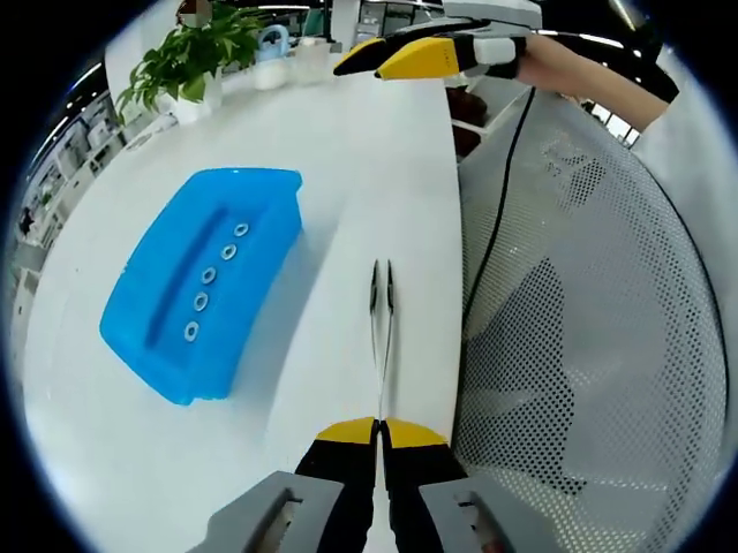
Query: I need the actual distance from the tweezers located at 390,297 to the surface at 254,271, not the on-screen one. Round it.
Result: about 9 cm
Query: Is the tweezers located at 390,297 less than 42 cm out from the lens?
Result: yes
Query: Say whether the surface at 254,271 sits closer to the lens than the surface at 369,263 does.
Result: yes
